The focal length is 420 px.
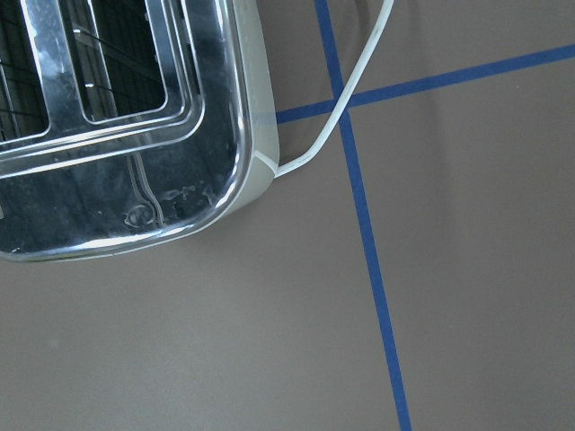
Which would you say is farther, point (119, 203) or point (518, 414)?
point (518, 414)

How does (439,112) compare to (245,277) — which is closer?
(439,112)

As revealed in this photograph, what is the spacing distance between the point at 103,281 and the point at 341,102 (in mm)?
261

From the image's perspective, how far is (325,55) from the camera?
0.338 meters

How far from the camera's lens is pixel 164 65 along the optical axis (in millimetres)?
171

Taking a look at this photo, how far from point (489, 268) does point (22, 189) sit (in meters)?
0.338

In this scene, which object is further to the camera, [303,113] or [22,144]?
[303,113]

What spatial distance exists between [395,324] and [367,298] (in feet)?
0.113

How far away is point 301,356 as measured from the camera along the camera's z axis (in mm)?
373

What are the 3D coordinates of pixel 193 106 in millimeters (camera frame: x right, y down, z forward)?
(-39, -46, 172)

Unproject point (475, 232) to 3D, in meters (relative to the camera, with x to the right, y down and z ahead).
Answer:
(0.158, 0.012, 0.350)

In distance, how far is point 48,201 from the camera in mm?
181

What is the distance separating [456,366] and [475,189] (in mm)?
156

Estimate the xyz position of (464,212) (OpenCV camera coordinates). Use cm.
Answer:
(14.8, -0.4, 34.8)

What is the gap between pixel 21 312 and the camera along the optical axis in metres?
0.385

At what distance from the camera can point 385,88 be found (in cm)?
33.9

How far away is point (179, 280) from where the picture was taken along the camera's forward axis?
1.218ft

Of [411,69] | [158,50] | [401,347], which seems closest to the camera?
[158,50]

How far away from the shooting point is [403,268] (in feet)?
1.173

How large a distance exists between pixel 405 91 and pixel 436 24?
0.183 ft

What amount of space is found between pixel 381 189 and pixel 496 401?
0.216 m

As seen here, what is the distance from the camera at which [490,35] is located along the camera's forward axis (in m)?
0.329

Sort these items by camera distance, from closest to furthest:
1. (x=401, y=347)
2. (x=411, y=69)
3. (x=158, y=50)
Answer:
(x=158, y=50) < (x=411, y=69) < (x=401, y=347)
